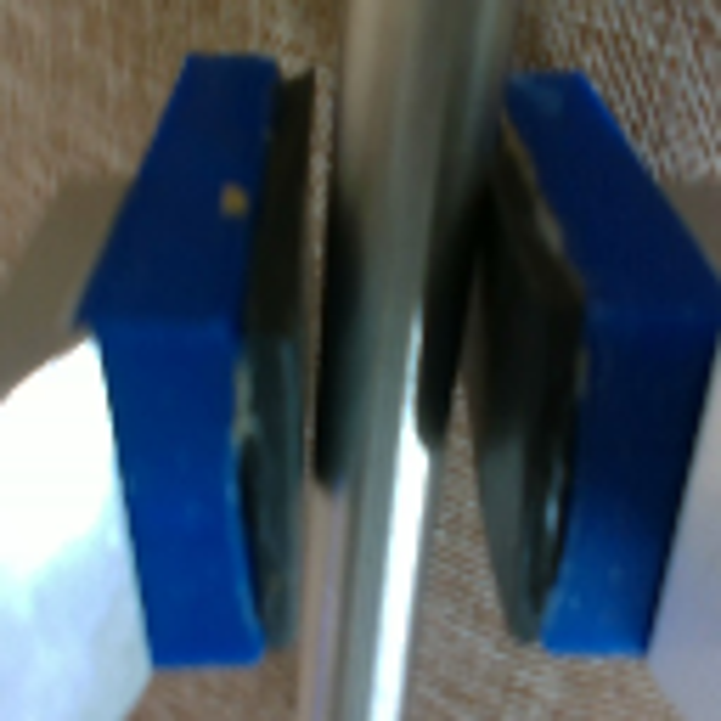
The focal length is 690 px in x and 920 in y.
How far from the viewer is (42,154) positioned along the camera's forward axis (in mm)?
337

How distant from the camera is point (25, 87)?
0.333m
